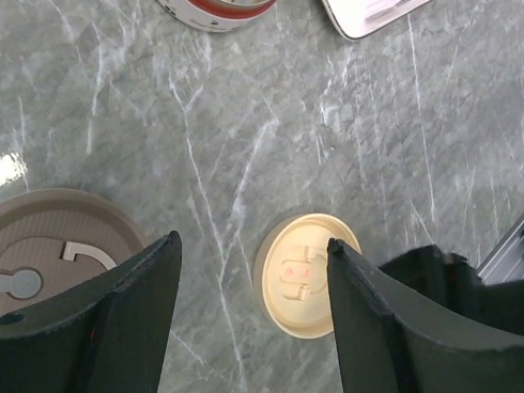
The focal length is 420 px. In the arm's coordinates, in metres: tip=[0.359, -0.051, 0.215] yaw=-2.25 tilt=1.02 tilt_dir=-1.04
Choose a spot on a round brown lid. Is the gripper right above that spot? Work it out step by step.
Round brown lid: pixel (49, 239)
Spot straight below the gripper: (133, 228)
Offset right in the image ≈ -0.061 m
Offset up in the image ≈ -0.004 m
Image right, in the arm's axes = (cos(yaw), sin(yaw)) = (cos(-2.25), sin(-2.25)) = (-0.628, -0.778)
Image up, in the arm's axes = (-sin(yaw), cos(yaw)) = (0.778, -0.628)
Move = offset right * image right + offset up * image up = -0.061 * (-0.628, -0.778) + (-0.004) * (0.778, -0.628) = (0.035, 0.050) m
New position = tip + move = (0.359, -0.051) + (0.035, 0.050) = (0.394, -0.001) m
Length of the move = sqrt(0.035^2 + 0.050^2) = 0.061 m
Lined up (within 0.02 m)? 0.061 >= 0.02, so no
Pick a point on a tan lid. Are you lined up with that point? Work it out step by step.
Tan lid: pixel (289, 277)
Spot straight below the gripper: (133, 228)
Offset right in the image ≈ 0.143 m
Offset up in the image ≈ -0.045 m
Image right, in the arm's axes = (cos(yaw), sin(yaw)) = (cos(-2.25), sin(-2.25)) = (-0.628, -0.778)
Image up, in the arm's axes = (-sin(yaw), cos(yaw)) = (0.778, -0.628)
Move = offset right * image right + offset up * image up = 0.143 * (-0.628, -0.778) + (-0.045) * (0.778, -0.628) = (-0.125, -0.083) m
New position = tip + move = (0.359, -0.051) + (-0.125, -0.083) = (0.234, -0.134) m
Length of the move = sqrt((-0.125)^2 + (-0.083)^2) = 0.150 m
Lined up (within 0.02 m)? 0.150 >= 0.02, so no
